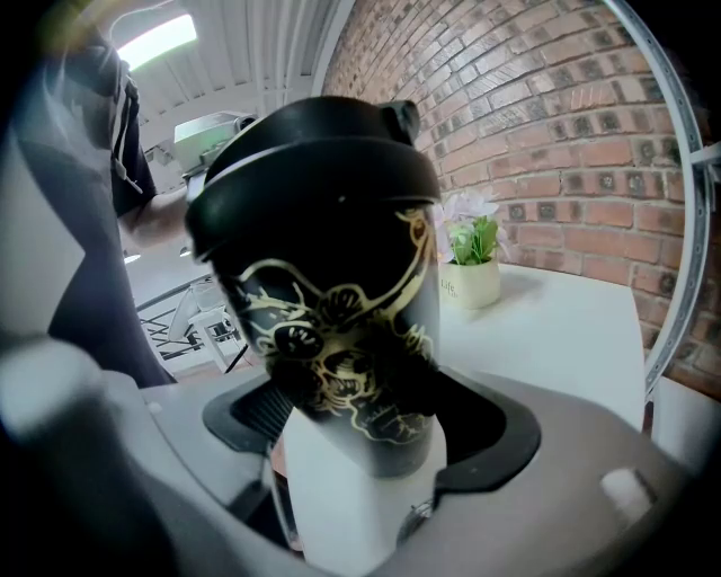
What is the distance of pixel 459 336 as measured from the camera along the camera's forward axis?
0.725 feet

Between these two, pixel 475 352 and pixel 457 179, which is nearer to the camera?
pixel 475 352

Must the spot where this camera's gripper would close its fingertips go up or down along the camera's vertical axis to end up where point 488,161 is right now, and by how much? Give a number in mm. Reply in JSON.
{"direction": "up", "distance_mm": 392}

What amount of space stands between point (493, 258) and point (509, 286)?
0.10 metres

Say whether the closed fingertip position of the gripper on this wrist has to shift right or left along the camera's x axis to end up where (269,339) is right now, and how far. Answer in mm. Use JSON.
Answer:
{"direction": "left", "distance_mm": 25}

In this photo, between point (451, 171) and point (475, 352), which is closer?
point (475, 352)

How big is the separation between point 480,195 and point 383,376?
0.998 ft

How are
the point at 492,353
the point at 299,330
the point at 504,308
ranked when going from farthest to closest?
1. the point at 504,308
2. the point at 492,353
3. the point at 299,330

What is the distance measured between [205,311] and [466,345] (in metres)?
1.17

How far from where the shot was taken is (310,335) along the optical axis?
5.3cm

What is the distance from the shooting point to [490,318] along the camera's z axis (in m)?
0.23

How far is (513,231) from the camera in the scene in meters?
0.36

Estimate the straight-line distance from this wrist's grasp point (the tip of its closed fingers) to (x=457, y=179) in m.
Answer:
0.61

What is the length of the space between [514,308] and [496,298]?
1.52 inches

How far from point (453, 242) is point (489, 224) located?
0.07 meters

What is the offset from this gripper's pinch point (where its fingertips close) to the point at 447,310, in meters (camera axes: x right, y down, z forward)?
(0.162, -0.006, 0.183)

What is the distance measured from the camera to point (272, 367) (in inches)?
2.40

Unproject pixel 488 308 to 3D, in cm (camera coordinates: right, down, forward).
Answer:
(21.9, 4.1, 25.6)

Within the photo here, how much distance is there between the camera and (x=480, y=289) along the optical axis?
255mm

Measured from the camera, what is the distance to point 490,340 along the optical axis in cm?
19.1

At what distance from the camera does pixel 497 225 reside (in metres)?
0.20

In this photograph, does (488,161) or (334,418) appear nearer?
(334,418)

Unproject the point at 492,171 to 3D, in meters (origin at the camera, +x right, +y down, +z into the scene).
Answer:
(0.356, -0.309, 0.346)

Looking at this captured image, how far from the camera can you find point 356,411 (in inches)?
2.55

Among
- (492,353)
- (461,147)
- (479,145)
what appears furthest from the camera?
(461,147)

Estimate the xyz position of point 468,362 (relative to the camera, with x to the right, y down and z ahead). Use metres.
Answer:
(0.126, 0.093, 0.174)

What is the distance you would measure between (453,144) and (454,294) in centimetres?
49.6
